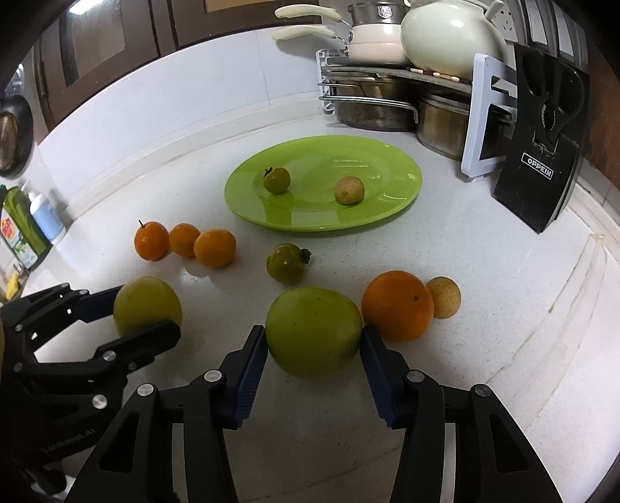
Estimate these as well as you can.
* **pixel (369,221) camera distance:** 17.8 cm
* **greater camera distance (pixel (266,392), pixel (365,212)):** pixel (365,212)
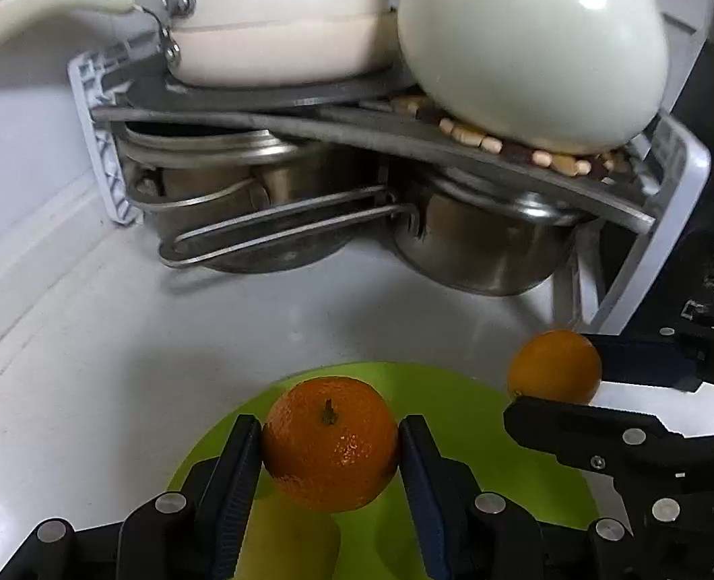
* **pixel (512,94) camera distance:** 16.1 cm
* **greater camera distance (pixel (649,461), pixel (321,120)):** pixel (321,120)
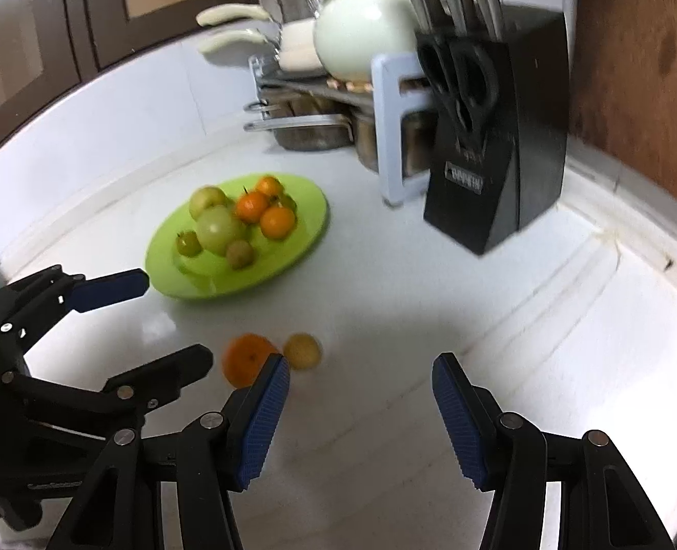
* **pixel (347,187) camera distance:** 39.0 cm
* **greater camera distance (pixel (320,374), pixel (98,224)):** pixel (98,224)
